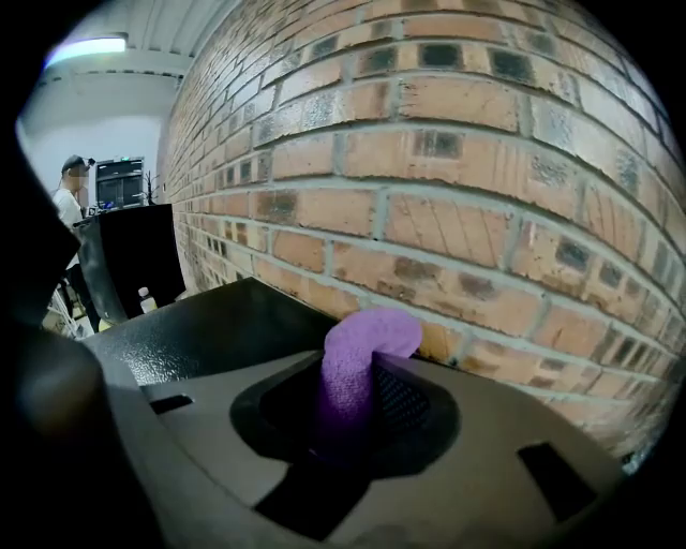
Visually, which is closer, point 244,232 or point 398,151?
point 398,151

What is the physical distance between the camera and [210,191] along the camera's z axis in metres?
0.354

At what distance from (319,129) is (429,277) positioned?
210 millimetres

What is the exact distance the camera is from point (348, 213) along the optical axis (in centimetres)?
17.2

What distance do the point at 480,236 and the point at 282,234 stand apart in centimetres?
24.6

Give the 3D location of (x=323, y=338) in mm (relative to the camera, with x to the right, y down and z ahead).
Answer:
(-24, 77, 174)

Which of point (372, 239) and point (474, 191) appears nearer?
point (474, 191)

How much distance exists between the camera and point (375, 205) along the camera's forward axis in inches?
6.07

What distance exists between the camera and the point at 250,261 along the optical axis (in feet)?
1.017

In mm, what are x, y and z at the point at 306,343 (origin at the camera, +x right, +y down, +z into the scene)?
(-41, 79, 164)

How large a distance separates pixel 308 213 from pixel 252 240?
158 mm

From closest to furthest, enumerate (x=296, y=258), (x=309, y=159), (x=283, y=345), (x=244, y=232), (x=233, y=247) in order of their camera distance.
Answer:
1. (x=283, y=345)
2. (x=309, y=159)
3. (x=296, y=258)
4. (x=244, y=232)
5. (x=233, y=247)

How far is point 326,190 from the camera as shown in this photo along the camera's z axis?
17.7cm

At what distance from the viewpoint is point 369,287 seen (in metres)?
0.185

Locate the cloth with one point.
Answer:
(359, 353)

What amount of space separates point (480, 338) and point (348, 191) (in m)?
0.211

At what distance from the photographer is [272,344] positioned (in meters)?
0.155

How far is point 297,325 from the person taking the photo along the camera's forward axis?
0.187 m
